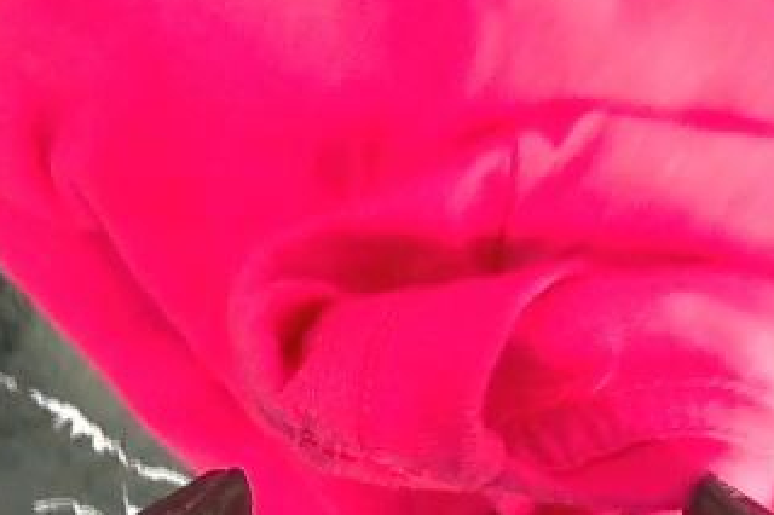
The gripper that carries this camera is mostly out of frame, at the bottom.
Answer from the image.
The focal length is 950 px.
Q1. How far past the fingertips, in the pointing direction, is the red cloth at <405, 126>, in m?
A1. 0.07 m

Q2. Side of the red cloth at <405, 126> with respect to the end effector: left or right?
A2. Left

